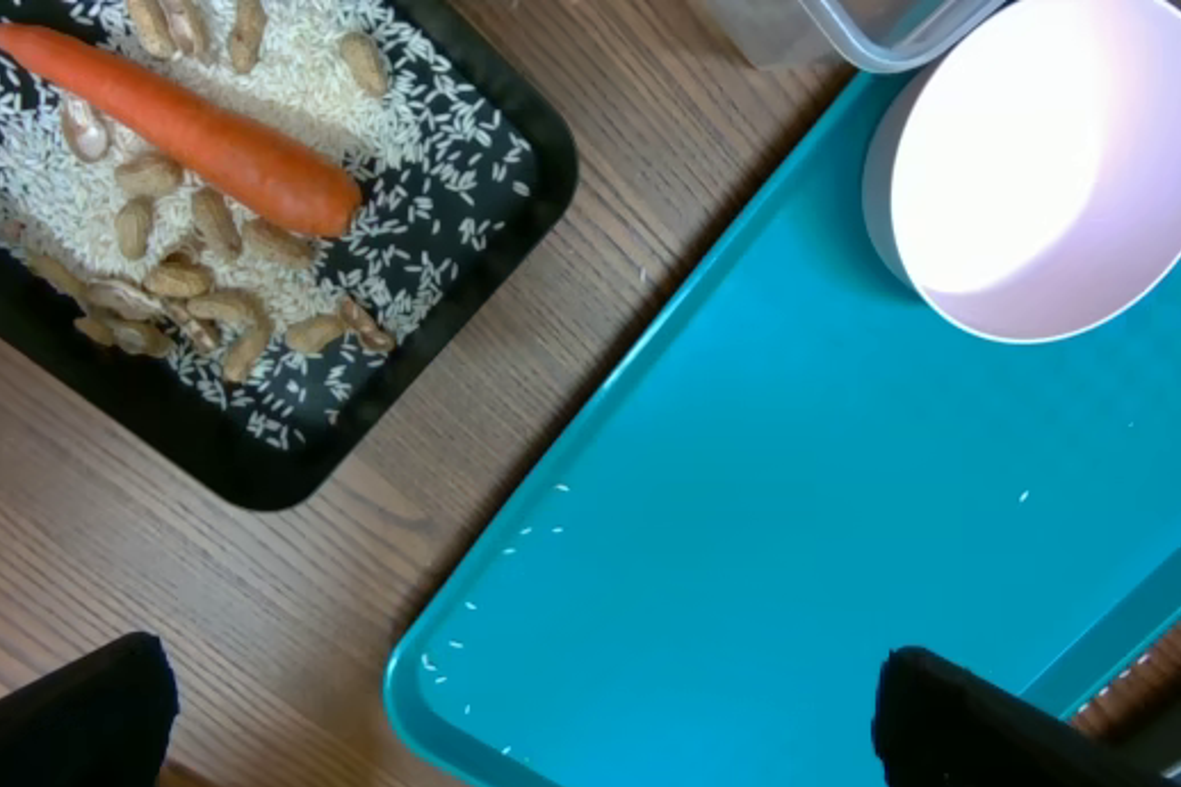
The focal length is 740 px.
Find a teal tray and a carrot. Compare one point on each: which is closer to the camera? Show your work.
Teal tray: pixel (846, 482), depth: about 33.9 cm
Carrot: pixel (283, 181), depth: about 25.8 cm
Depths: 25.8 < 33.9
Closer: carrot
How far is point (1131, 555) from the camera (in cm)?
36.0
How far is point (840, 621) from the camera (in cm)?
36.2
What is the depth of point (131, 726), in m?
0.085
